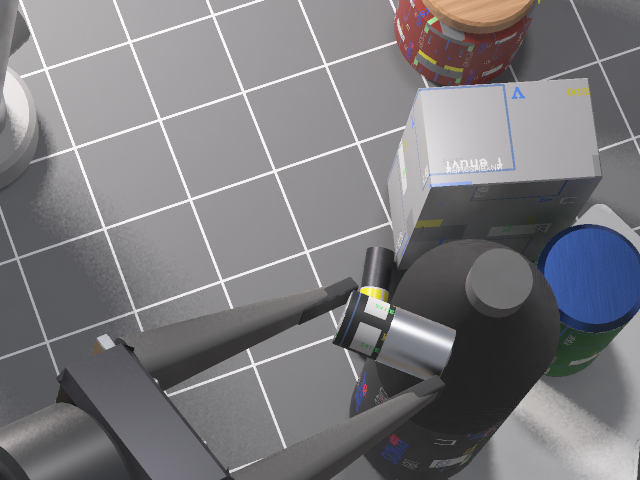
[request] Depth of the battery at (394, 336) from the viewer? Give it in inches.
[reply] 32.9 inches.
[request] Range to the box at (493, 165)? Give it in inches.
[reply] 42.2 inches.
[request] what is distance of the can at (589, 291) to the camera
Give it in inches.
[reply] 43.3 inches.
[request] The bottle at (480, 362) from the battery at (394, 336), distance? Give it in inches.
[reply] 4.5 inches.
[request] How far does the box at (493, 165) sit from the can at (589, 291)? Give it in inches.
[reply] 3.8 inches.
